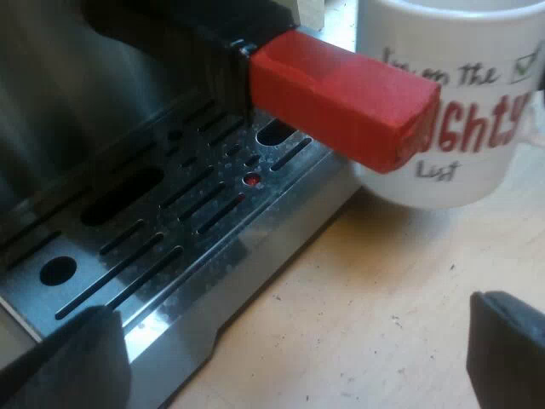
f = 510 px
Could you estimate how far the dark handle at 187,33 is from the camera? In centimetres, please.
Depth: 14.2 cm.

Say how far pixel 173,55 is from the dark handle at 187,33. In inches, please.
Close to 0.5 in.

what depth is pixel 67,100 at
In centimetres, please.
29.2 cm, roughly.

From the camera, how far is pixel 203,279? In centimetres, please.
Estimated at 26.1 cm.

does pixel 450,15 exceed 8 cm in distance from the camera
Yes.

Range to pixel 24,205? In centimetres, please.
29.6 cm, roughly.

